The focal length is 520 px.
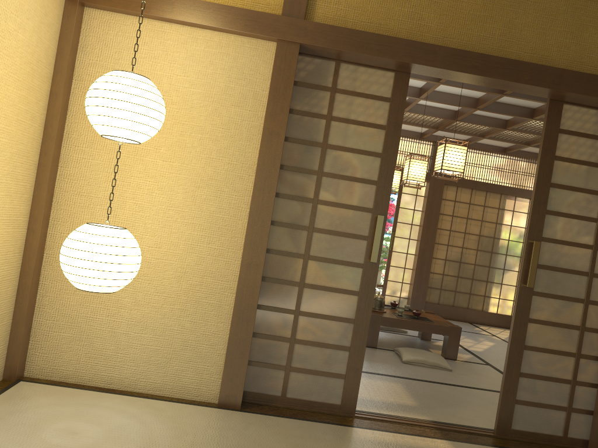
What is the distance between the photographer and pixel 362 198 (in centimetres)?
333

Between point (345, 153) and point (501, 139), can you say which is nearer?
point (345, 153)

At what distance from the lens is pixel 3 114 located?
99.5 inches

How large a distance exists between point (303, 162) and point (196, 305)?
1.11 metres

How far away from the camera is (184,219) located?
10.3 ft

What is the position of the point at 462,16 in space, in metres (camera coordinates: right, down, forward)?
(1.02, -1.30, 3.23)

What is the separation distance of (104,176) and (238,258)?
0.94 m

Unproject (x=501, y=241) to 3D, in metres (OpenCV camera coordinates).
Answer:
(3.42, 0.29, 8.75)

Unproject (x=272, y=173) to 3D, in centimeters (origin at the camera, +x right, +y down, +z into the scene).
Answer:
(-16, -30, 311)

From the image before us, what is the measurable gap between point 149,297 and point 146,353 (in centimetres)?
34

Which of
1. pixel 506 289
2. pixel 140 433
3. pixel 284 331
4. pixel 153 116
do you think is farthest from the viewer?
pixel 506 289

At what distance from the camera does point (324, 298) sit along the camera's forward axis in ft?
10.9

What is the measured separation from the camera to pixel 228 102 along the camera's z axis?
3.14 m

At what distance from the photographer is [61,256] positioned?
7.64 ft

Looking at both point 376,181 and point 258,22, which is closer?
point 258,22

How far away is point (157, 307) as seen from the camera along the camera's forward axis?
10.2 feet

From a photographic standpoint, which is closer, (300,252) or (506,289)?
(300,252)

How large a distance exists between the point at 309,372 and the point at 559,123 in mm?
2301

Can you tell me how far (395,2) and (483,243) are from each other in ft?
20.7

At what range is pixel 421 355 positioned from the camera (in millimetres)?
5073

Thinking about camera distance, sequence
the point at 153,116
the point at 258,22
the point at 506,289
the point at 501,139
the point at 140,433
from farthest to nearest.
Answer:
the point at 506,289
the point at 501,139
the point at 258,22
the point at 140,433
the point at 153,116

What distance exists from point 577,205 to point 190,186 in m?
2.51

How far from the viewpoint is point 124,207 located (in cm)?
310
